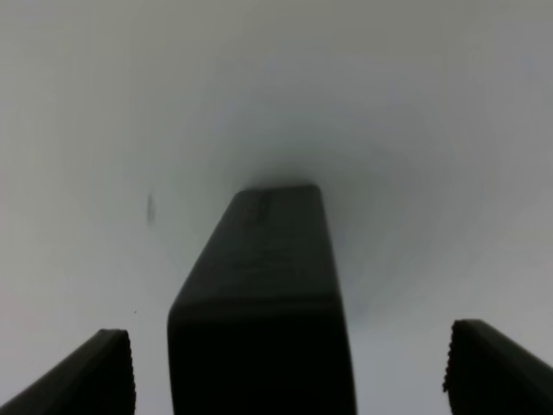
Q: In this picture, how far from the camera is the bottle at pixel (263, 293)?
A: 9.3 cm
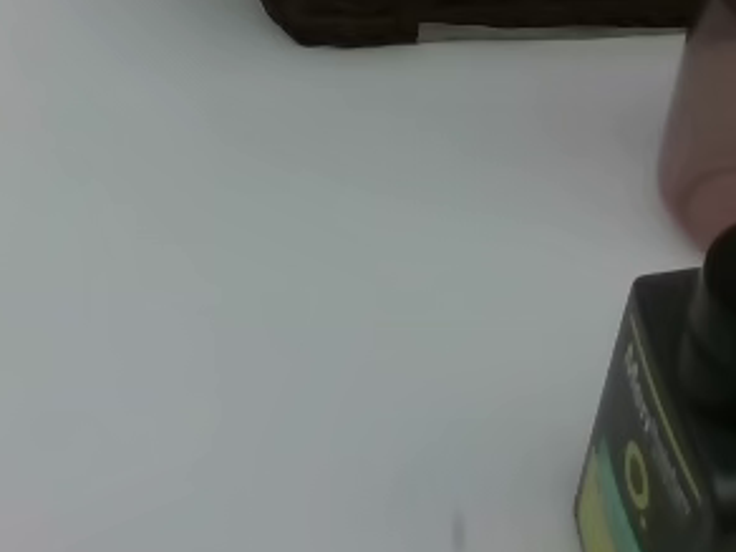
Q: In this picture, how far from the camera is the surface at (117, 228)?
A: 48.9 cm
